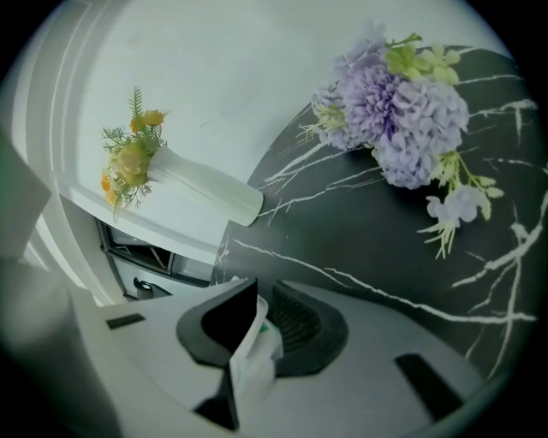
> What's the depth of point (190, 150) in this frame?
39.1 cm
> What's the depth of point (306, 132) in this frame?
24.4 cm
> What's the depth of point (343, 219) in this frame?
11.2 cm
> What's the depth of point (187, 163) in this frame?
21.3 cm
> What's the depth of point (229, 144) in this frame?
40.7 cm
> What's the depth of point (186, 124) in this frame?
33.5 cm
